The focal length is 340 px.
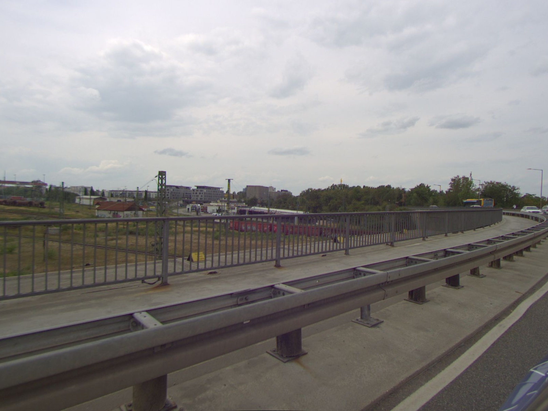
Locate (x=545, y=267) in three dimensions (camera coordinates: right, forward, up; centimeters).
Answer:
(616, 783, -136)

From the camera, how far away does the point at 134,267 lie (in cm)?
4365

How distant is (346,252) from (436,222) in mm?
5482

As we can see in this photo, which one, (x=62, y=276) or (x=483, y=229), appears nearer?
(x=483, y=229)

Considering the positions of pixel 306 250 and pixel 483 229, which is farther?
pixel 483 229

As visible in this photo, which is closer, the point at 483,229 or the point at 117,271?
the point at 483,229

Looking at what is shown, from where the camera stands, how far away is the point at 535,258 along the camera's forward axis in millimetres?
8877

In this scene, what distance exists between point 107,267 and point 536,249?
44.9 m

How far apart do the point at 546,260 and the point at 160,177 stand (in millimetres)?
20831

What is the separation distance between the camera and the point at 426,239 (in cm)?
1144

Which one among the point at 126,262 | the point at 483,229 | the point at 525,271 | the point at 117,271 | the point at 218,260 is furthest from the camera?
the point at 218,260

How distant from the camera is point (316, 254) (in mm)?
7992

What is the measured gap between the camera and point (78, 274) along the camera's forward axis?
39729 millimetres

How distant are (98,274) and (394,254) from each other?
3922cm

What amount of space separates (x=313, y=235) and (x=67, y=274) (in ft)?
133

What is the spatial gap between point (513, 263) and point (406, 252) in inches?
90.6

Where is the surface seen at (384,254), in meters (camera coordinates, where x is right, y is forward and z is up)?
(2.72, 8.47, -1.16)

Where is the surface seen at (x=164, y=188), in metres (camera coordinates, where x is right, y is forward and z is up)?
(-7.51, 23.25, 1.16)

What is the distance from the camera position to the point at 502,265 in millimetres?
7574

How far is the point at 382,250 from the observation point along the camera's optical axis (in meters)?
8.96

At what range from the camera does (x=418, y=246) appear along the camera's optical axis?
32.7ft

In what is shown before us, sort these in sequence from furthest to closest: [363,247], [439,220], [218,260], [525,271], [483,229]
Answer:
[218,260] > [483,229] > [439,220] > [363,247] > [525,271]

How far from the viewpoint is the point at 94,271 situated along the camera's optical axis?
134ft
